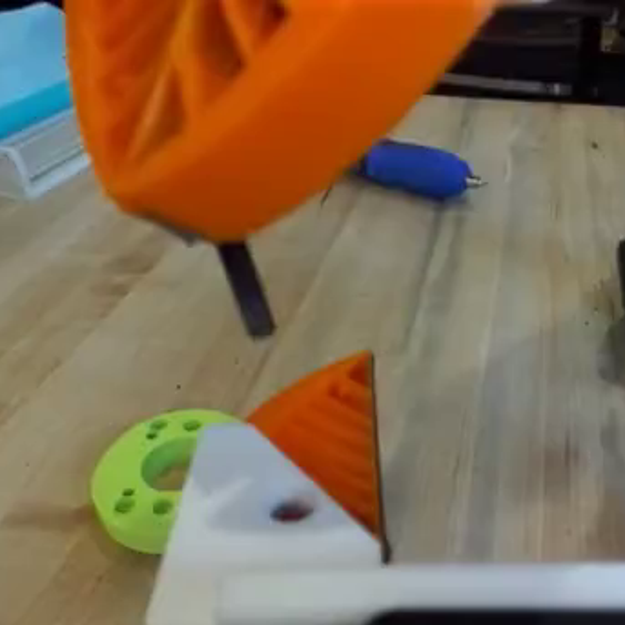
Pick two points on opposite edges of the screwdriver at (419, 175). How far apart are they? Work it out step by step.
Actual span ≈ 4.5 cm
Endpoints: (415, 192), (427, 147)
Span in the image = √((427 - 415)² + (192 - 147)²) = 47 px
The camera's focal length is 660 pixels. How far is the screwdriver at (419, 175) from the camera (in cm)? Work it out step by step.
Distance from the camera = focal length × actual span / span in the image = 660 × 4.5 / 47 = 63.2 cm
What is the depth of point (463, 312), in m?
0.50
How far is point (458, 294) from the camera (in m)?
0.52
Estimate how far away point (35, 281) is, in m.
0.54
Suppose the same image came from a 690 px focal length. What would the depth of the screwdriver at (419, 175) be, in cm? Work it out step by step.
Distance from the camera = focal length × actual span / span in the image = 690 × 4.5 / 47 = 66.1 cm
